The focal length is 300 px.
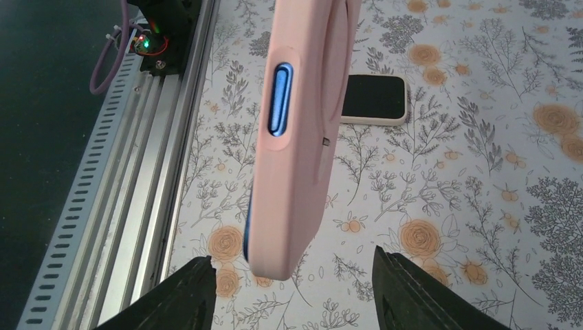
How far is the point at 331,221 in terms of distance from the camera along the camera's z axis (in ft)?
1.042

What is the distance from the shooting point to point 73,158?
39.6 cm

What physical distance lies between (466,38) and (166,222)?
46.8 centimetres

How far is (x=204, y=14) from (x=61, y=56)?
0.257m

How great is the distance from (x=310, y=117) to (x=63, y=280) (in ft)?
1.226

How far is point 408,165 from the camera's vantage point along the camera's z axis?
336 millimetres

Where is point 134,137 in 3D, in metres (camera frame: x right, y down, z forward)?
(-0.216, -0.041, 0.401)

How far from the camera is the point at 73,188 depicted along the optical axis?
0.374 metres

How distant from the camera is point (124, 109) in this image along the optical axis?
42.7 centimetres

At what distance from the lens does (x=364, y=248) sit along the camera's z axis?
300mm

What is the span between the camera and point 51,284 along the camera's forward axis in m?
0.320

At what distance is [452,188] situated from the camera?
1.040 feet

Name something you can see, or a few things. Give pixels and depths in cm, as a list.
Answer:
- case (303, 124): 8.2 cm

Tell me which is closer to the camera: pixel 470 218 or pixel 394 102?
pixel 470 218

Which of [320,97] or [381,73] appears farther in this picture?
[381,73]

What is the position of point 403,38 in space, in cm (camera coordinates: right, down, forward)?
(16.2, -18.7, 42.6)

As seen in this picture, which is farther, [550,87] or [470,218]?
[550,87]

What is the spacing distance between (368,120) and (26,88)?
21.34 inches
